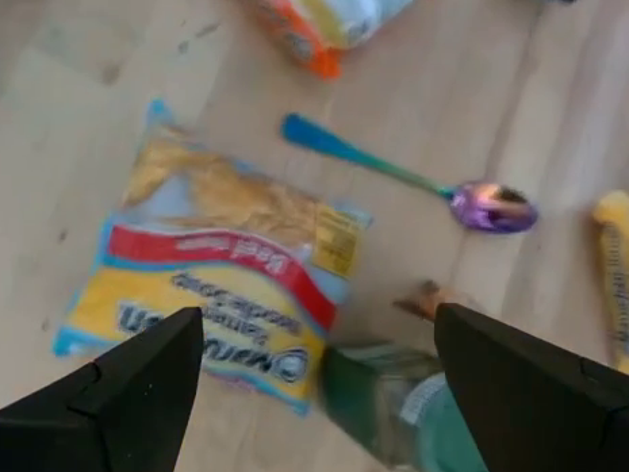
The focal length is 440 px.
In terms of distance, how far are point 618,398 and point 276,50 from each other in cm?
24.8

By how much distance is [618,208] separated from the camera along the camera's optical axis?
31.2 cm

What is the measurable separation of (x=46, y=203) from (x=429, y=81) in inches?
9.71

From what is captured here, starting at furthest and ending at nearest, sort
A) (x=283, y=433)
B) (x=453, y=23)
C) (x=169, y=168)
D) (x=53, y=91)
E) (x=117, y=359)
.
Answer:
(x=453, y=23) → (x=283, y=433) → (x=53, y=91) → (x=169, y=168) → (x=117, y=359)

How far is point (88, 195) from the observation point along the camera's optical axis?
0.719ft

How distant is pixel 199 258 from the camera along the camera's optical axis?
197 millimetres

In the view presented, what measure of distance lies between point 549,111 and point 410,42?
0.12 m

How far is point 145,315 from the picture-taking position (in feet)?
0.61

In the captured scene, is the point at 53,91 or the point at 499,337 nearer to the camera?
the point at 499,337

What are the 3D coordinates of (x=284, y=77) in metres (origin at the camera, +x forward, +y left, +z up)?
(0.264, 0.018, 0.095)

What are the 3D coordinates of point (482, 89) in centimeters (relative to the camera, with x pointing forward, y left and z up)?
(31.7, -11.6, 10.2)

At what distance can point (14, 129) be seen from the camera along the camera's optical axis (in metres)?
0.21

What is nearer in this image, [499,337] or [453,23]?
[499,337]

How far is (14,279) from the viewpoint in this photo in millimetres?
204

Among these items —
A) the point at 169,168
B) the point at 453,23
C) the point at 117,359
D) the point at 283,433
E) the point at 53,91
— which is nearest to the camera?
the point at 117,359

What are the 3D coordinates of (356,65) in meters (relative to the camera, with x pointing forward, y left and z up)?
(0.282, -0.026, 0.108)

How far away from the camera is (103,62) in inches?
8.94

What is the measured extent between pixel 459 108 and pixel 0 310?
0.986 feet

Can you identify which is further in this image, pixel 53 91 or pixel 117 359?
pixel 53 91

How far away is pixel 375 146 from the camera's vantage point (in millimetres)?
283

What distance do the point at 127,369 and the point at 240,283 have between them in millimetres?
134

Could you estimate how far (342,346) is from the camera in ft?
0.83

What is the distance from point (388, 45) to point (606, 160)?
19.7cm
